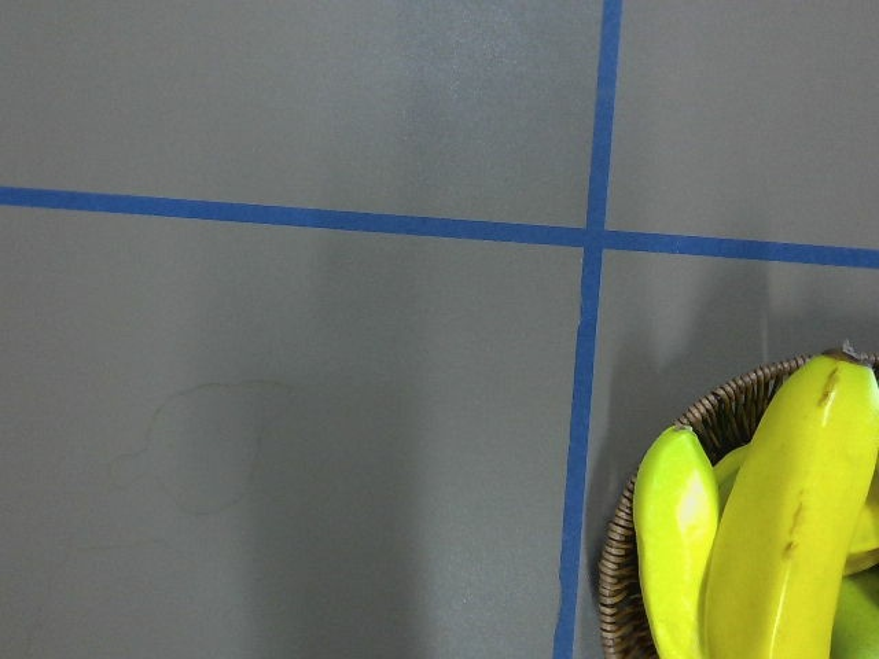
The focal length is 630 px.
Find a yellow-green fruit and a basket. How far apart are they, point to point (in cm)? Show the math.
Yellow-green fruit: at (676, 486), depth ≈ 27.2 cm
Basket: at (724, 418), depth ≈ 30.6 cm
Offset in the image plane ≈ 4.4 cm
Depth offset = 30.6 - 27.2 = 3.4 cm
Straight-line distance = √(offset in the image plane² + depth offset²) = √(4.4² + 3.4²) = 5.6 cm
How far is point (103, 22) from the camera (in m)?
0.354
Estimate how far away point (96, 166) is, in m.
0.351
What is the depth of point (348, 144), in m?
0.348
